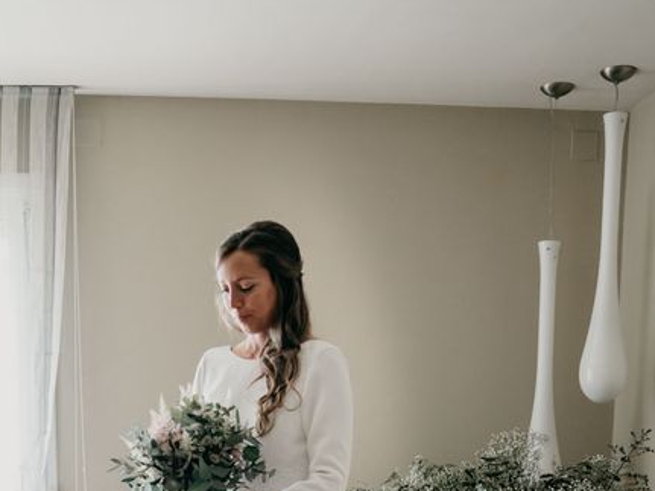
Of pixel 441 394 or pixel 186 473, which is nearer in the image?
pixel 186 473

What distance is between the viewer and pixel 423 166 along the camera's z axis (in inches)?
131

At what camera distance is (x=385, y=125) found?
3298 mm

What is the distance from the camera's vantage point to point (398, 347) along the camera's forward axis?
3325 millimetres

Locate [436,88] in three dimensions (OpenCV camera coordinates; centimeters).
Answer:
(41, -59, 308)

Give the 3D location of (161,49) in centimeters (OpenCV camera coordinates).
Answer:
(-53, -63, 257)

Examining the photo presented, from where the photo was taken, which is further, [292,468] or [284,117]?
[284,117]

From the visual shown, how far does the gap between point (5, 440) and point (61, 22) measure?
168cm

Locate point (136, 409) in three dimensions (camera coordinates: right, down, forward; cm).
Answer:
(-77, 66, 318)

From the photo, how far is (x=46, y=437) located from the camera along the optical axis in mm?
3047

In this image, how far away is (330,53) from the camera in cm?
263

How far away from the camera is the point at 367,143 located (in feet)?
10.8

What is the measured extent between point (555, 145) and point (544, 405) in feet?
3.58

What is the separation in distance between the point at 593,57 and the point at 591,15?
37cm

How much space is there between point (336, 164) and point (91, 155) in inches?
38.4

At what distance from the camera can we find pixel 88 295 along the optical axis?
10.3 feet

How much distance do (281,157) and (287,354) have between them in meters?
1.38

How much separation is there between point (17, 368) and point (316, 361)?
1586 millimetres

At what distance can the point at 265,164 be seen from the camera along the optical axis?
3228 millimetres

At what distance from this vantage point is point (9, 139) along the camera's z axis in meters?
3.04

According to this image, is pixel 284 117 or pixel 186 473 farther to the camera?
pixel 284 117
